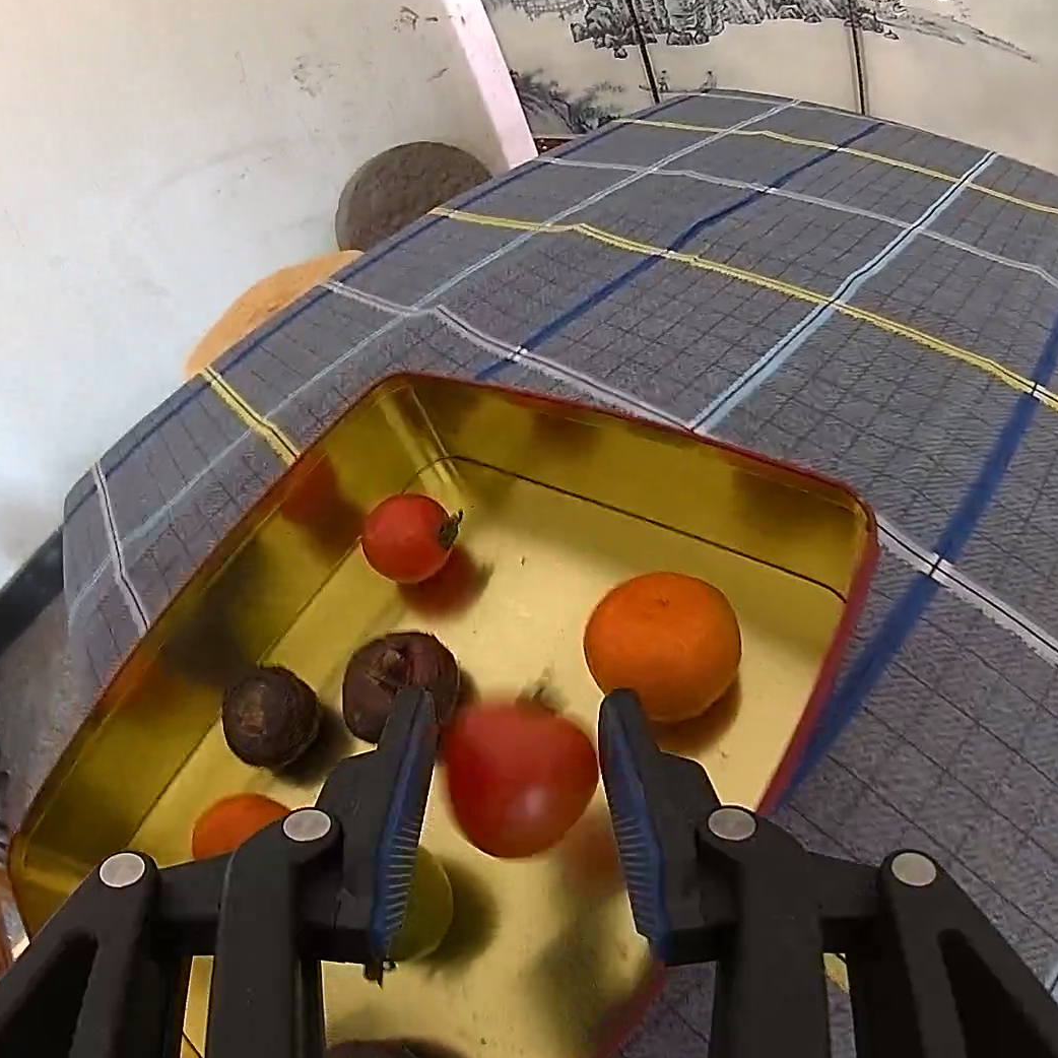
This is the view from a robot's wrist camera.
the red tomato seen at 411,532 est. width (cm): 3
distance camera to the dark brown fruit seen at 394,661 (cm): 18
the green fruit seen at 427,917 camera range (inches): 5
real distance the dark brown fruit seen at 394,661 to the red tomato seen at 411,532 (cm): 5
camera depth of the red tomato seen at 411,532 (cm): 20
